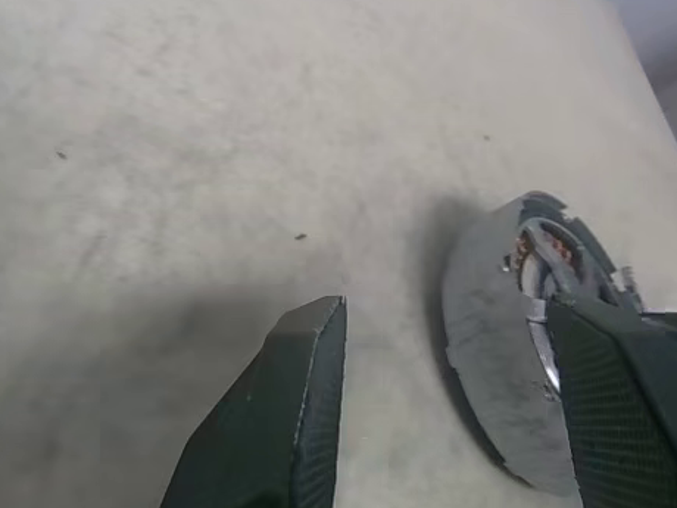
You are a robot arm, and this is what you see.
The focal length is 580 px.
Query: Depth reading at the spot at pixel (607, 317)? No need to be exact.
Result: roughly 3 inches
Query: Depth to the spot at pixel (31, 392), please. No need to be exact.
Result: roughly 3 inches
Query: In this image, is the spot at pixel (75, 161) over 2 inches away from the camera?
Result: yep
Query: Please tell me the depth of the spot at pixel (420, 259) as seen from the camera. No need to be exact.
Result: roughly 7 inches
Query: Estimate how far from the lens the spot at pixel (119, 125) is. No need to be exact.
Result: roughly 5 inches
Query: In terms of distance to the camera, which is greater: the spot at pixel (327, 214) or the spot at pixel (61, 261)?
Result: the spot at pixel (327, 214)
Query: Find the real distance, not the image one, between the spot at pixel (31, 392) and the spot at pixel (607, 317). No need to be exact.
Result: roughly 3 inches
